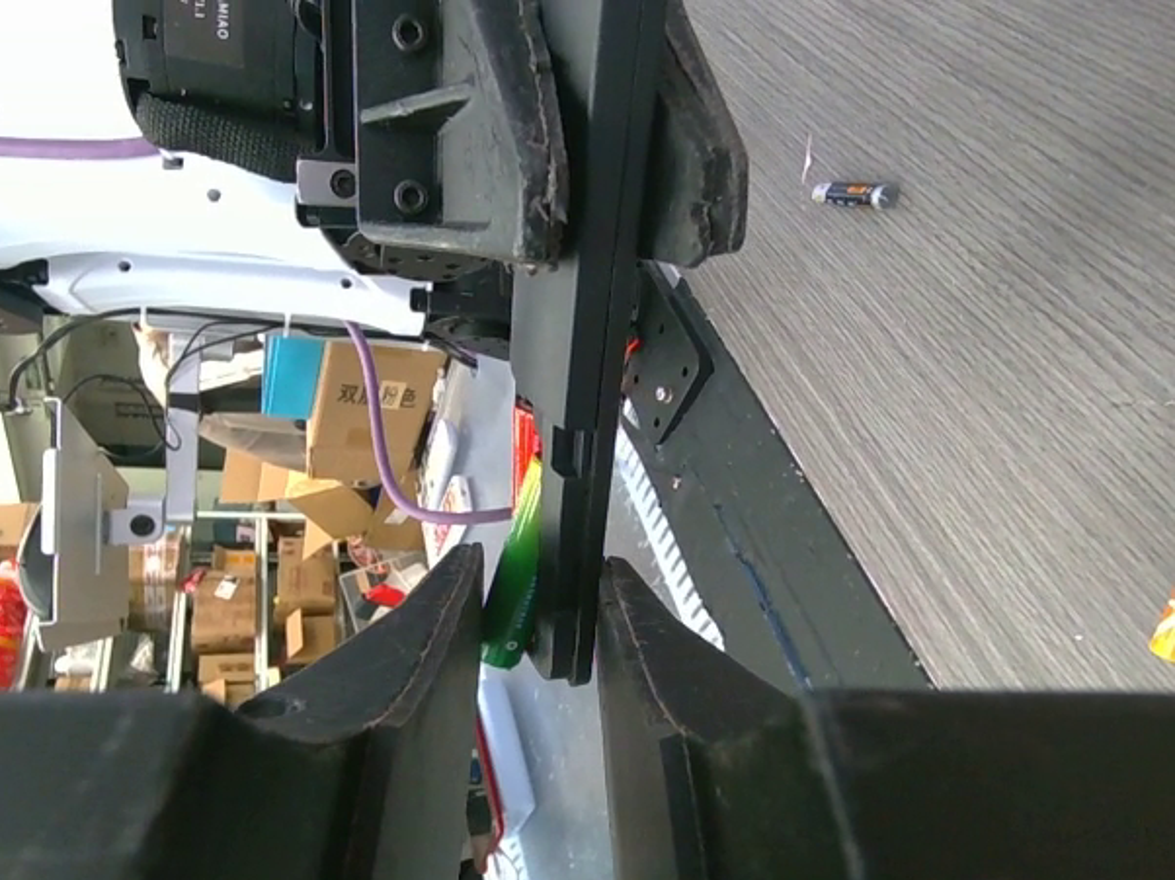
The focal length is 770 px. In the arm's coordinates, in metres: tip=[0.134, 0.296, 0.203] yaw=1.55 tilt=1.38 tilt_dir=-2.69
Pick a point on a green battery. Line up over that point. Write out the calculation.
Green battery: at (508, 605)
Going straight down, the gripper lands at: (1136, 581)
Offset right in the image: about 0.008 m, after correcting for the viewing angle (in raw pixels, the point is left of the landing spot)
Offset up in the image: about -0.009 m
Image right, in the arm's axes = (cos(yaw), sin(yaw)) = (cos(1.55), sin(1.55)) = (0.021, 1.000)
Image up, in the arm's axes = (-sin(yaw), cos(yaw)) = (-1.000, 0.021)
Move = offset right * image right + offset up * image up = 0.008 * (0.021, 1.000) + (-0.009) * (-1.000, 0.021) = (0.009, 0.008) m
Target = tip + move = (0.134, 0.296) + (0.009, 0.008) = (0.143, 0.304) m
Length of the move = sqrt(0.009^2 + 0.008^2) = 0.012 m
Already lined up (within 0.02 m)? 0.012 < 0.02, so yes
